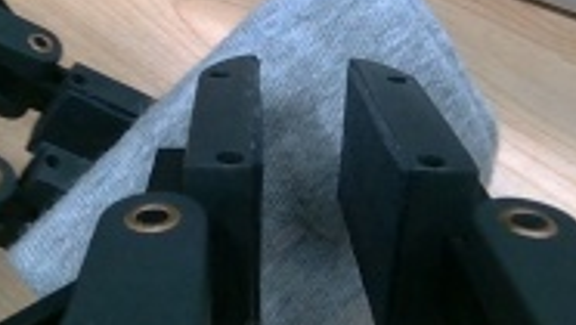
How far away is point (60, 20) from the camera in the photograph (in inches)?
7.76

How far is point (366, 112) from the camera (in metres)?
0.085

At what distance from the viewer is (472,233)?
0.073 m

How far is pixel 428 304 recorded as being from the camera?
0.080 meters

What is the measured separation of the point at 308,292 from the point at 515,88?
0.099 m

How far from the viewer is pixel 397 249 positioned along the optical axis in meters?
0.077

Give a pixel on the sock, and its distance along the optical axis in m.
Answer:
(336,26), 0.100 m

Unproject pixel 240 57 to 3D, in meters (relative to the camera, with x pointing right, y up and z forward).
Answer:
(-0.007, 0.015, 0.097)

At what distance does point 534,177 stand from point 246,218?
0.358ft

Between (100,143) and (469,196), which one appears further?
(100,143)

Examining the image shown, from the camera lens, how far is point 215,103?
8.6cm

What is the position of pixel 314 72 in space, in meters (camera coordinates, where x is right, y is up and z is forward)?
(0.004, 0.013, 0.100)

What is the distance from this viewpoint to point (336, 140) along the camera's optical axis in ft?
0.343

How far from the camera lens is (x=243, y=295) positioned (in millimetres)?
79

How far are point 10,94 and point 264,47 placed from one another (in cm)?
6.4

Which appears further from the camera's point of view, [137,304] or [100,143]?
[100,143]

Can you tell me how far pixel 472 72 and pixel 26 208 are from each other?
0.392 ft
